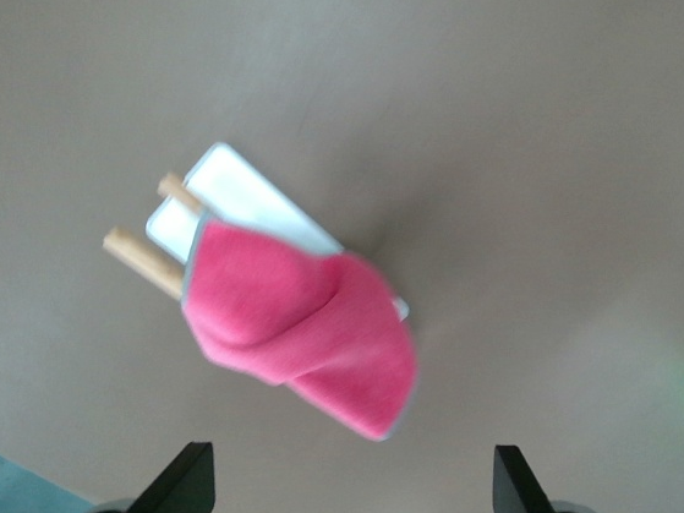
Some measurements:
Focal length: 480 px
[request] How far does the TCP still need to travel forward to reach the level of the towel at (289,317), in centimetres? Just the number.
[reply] 16.9
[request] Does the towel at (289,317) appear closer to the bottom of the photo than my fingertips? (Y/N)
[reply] N
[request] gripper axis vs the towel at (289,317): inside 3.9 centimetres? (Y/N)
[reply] N
